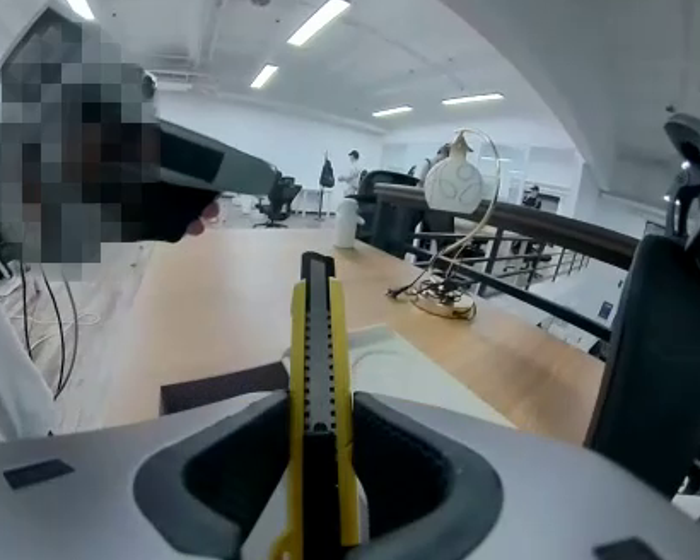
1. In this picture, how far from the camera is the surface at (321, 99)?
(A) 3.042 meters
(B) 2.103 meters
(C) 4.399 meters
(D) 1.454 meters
C
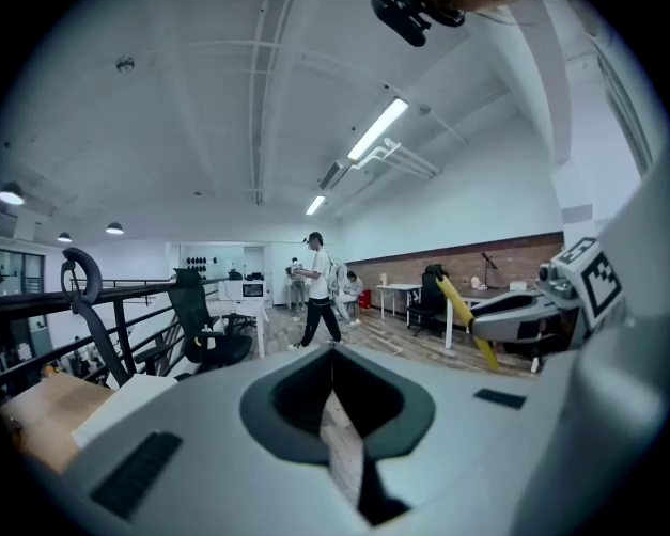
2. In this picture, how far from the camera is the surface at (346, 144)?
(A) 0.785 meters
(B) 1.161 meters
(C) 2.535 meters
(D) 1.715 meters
C
